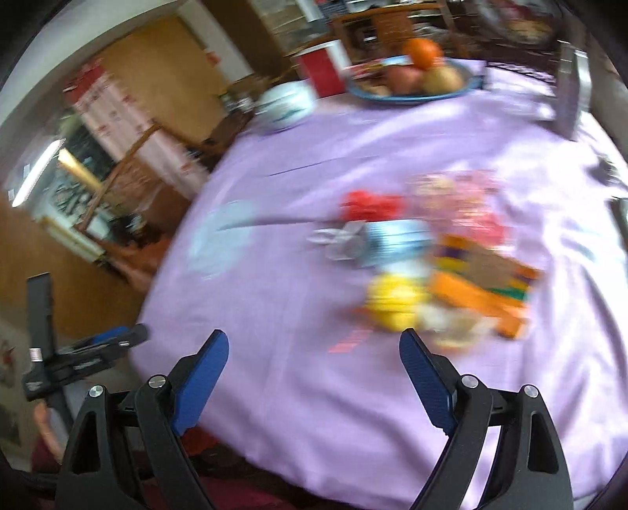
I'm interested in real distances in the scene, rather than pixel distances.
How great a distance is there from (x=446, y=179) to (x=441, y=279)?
0.475 feet

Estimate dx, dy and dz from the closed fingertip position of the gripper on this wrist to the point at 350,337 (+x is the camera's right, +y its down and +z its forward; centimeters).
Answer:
(3.3, 3.3, 10.4)

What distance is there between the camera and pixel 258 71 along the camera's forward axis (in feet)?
5.679

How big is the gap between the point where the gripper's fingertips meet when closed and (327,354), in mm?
117

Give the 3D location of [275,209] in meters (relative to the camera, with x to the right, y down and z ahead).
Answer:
(-0.063, -0.091, 0.366)

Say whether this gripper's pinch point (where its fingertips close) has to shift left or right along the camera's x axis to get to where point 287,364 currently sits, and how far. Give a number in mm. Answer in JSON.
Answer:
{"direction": "left", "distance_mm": 32}

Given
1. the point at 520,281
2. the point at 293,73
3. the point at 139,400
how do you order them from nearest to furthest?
1. the point at 139,400
2. the point at 520,281
3. the point at 293,73

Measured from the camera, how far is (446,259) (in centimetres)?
21.3

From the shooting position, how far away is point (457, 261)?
0.674 ft

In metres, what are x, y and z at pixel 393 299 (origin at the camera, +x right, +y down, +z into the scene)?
(0.064, 0.026, 0.190)

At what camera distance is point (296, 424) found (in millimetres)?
202

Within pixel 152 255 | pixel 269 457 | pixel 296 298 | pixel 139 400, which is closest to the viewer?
pixel 139 400

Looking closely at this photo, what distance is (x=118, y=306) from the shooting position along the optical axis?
126.1cm

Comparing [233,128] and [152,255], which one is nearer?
[233,128]

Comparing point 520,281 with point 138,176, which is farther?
point 138,176

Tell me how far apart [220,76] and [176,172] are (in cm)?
121.3

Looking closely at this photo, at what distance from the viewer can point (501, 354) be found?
0.536 feet

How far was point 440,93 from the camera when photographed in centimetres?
33.6

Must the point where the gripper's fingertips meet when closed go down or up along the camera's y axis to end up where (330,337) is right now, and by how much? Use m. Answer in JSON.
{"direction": "down", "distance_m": 0.035}

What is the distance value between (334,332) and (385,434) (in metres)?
0.115

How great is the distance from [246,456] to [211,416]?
7.0 cm

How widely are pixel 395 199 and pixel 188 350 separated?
34.2 centimetres

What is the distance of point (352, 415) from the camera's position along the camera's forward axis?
0.191 meters

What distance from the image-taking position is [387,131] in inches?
13.89

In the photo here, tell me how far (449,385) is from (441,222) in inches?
7.51

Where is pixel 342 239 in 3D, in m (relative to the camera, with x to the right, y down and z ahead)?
(0.031, -0.035, 0.290)

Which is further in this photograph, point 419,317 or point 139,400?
point 419,317
